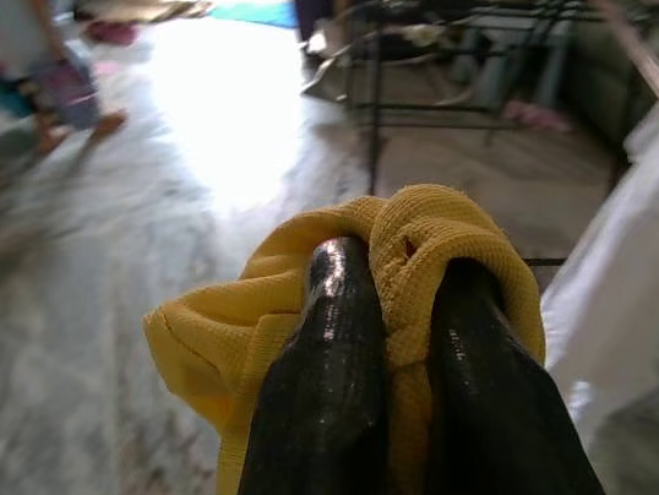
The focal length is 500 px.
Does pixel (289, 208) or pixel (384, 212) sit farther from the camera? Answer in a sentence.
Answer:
Pixel (289, 208) is the farther one.
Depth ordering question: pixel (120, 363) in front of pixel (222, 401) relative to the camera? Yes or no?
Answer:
no
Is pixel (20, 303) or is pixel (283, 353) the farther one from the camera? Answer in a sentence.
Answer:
It's pixel (20, 303).
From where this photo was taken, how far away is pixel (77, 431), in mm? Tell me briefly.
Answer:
Roughly 874mm from the viewpoint.
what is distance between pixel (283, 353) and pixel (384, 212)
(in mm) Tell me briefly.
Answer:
About 30mm apart.
